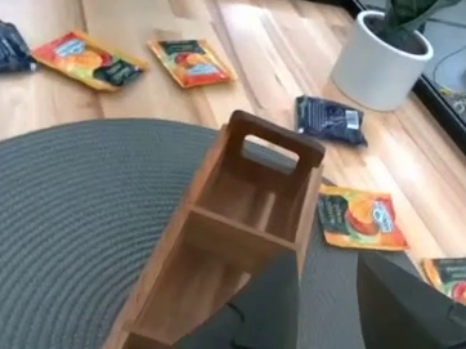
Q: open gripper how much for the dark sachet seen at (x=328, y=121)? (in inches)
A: My estimate is 2.7 inches.
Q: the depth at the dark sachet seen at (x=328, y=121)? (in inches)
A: Around 16.6 inches.
